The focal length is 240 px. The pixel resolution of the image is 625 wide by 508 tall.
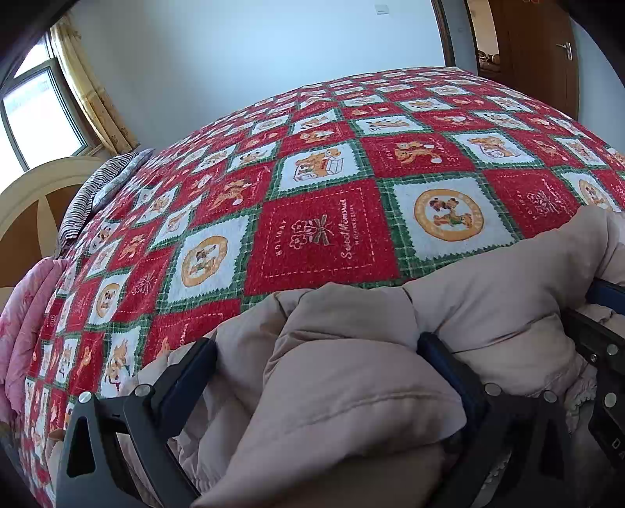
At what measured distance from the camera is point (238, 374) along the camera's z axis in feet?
0.31

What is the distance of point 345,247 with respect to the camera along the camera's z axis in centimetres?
14.7

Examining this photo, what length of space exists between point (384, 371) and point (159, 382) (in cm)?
7.7

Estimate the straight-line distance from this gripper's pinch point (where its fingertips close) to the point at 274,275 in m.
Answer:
0.04

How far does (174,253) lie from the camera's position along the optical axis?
0.21 metres

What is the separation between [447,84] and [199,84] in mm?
1805

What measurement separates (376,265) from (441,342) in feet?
0.20

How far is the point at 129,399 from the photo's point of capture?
2.05 inches

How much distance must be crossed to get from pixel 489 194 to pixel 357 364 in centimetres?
16.6

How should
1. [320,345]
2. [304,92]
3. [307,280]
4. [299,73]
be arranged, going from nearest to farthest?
[320,345] → [307,280] → [304,92] → [299,73]

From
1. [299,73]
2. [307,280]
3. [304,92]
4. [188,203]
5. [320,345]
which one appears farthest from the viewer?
[299,73]

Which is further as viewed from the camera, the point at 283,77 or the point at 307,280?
the point at 283,77

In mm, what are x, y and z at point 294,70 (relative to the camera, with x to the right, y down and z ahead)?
(-147, -1447, 1301)

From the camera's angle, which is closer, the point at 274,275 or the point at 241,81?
the point at 274,275

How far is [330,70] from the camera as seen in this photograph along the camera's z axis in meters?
1.31

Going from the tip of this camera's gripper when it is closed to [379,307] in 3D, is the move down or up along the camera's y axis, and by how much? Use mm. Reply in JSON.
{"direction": "up", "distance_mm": 19}

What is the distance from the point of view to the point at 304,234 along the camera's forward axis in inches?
6.46

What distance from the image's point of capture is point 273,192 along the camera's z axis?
21.2cm

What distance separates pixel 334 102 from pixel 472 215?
422mm

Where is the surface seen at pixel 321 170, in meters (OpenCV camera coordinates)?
(0.006, -0.092, 0.211)

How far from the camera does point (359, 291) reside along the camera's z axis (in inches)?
3.93

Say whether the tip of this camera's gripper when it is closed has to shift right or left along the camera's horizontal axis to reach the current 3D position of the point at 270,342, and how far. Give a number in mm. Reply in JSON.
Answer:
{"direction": "left", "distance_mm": 18}

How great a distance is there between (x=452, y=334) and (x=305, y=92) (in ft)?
2.69

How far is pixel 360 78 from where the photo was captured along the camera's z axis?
637 millimetres

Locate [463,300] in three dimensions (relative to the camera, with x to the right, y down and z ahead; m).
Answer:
(0.065, 0.013, 0.091)

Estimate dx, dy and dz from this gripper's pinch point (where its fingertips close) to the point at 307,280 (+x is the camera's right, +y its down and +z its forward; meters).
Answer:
(-0.004, -0.028, 0.011)

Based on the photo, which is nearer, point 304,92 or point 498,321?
point 498,321
